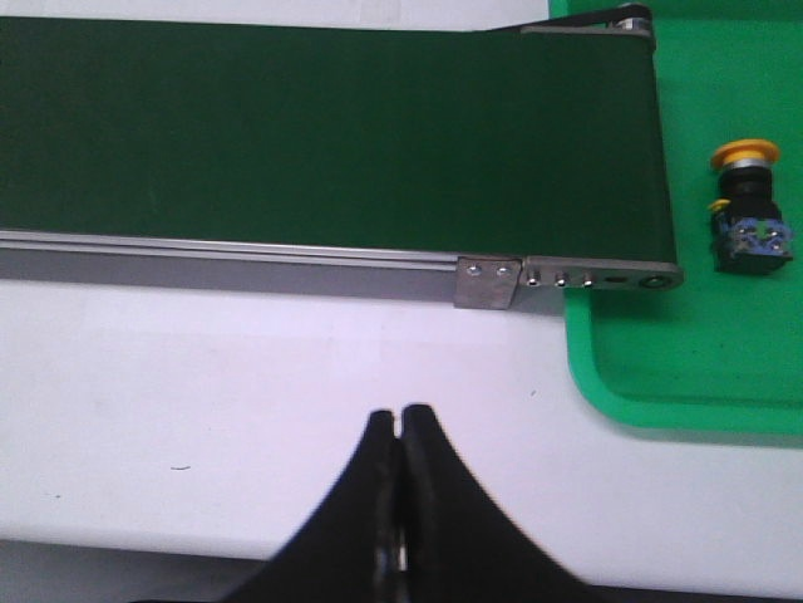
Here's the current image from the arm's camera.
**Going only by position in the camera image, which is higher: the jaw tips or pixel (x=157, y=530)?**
The jaw tips

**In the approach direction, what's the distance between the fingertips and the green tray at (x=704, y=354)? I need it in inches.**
8.9 in

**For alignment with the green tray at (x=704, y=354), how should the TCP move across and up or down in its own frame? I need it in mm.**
Right by 172 mm, down by 91 mm

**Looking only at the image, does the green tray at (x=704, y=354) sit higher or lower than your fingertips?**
Higher

